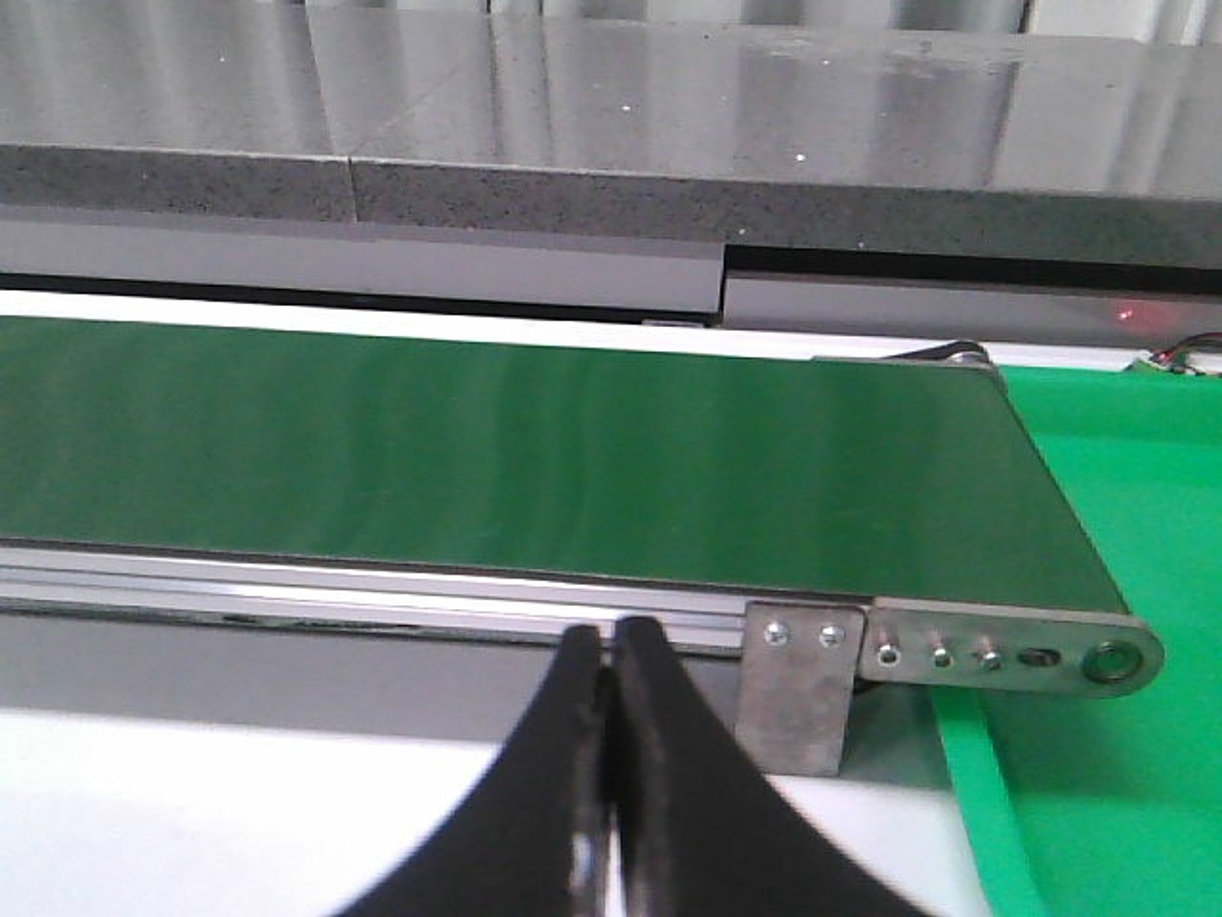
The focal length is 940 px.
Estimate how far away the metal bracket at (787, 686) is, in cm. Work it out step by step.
True size ≈ 3.3 cm
Edge pixels: (741, 683), (851, 692)
Apparent size = √((851 − 741)² + (692 − 683)²) = 110 px
Distance = focal length × true size ÷ apparent size = 940 × 3.3 ÷ 110 = 28.2 cm
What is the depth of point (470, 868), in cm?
6.6
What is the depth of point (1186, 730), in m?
0.32
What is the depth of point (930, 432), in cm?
34.8
